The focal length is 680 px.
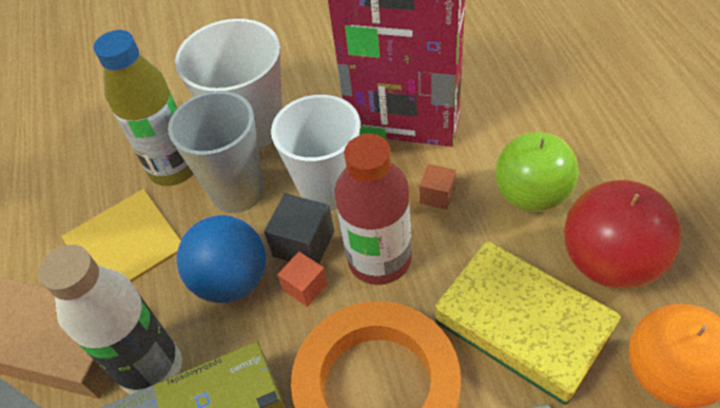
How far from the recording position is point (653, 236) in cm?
45.3

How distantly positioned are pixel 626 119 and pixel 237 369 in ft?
1.310

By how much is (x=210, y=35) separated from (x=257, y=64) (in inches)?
1.94

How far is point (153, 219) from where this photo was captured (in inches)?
22.74

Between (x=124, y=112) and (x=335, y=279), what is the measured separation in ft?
0.690

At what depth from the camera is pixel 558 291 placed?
48.1 cm

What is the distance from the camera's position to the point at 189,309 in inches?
20.75

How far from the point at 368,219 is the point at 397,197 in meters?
0.025

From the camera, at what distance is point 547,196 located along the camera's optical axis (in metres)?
0.515

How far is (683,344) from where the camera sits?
1.357ft

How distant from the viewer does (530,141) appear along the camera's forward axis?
52.3cm

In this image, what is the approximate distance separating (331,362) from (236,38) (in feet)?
0.985

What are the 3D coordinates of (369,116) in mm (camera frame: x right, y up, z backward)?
(8, 76, -594)

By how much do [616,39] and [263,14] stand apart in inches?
14.36

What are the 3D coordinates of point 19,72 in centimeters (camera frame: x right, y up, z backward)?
(-35.8, 13.9, -71.5)

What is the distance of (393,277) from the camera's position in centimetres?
52.1

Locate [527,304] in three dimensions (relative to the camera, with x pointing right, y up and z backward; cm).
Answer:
(11.9, -7.1, -47.7)

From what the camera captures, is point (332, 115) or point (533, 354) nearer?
point (533, 354)

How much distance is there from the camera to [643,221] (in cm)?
45.5
